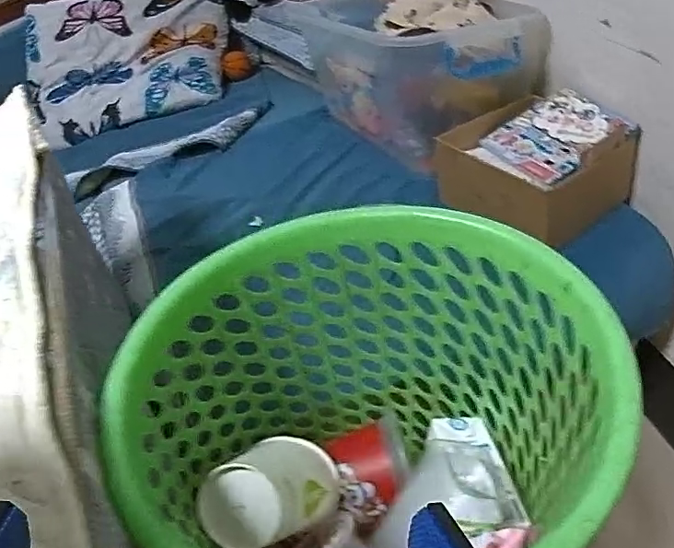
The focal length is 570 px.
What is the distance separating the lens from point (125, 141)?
131.0 cm

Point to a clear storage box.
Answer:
(426, 51)

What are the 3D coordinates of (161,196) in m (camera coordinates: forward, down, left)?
(1.009, -0.148, 0.318)

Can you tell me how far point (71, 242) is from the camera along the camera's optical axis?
42.5 cm

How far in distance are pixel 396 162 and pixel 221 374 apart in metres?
0.69

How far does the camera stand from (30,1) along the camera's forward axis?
5.279ft

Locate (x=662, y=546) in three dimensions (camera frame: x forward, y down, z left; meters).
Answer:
(0.730, 0.399, -0.552)

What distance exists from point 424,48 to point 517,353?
1.927ft

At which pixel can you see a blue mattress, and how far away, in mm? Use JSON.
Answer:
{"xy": [288, 170], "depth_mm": 1004}

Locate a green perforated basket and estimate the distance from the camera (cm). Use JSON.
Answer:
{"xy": [564, 281], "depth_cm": 30.1}

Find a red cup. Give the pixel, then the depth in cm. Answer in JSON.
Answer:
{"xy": [366, 451], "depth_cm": 37.0}

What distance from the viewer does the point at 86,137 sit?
1389 mm

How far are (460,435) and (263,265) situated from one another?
182 millimetres

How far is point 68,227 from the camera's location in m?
0.45

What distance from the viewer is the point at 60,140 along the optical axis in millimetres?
1394

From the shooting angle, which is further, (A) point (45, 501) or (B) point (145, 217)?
(B) point (145, 217)

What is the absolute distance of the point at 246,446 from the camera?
0.40 metres

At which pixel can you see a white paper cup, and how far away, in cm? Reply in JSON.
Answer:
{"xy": [270, 493], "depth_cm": 29.5}

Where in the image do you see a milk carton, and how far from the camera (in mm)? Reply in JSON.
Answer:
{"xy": [468, 460], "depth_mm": 315}

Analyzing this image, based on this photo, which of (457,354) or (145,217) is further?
(145,217)

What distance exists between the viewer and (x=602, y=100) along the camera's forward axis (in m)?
0.82

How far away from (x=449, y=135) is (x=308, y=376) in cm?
53.1
